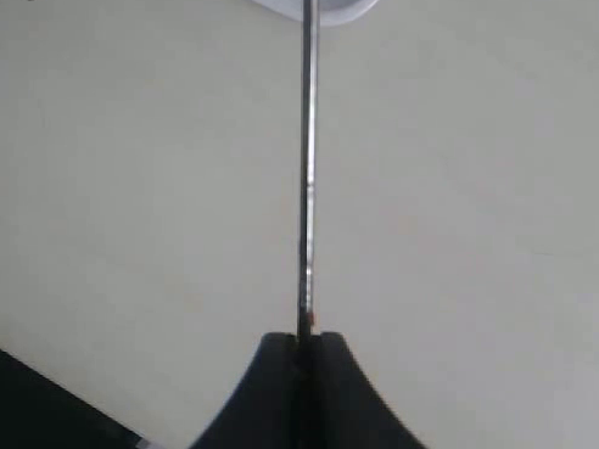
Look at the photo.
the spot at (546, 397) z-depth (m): 0.302
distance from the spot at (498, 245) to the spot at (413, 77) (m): 0.091
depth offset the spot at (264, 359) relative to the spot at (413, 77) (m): -0.182
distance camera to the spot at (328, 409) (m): 0.088
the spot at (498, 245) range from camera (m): 0.294
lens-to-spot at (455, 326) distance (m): 0.300
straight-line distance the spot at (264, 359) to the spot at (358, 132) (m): 0.202
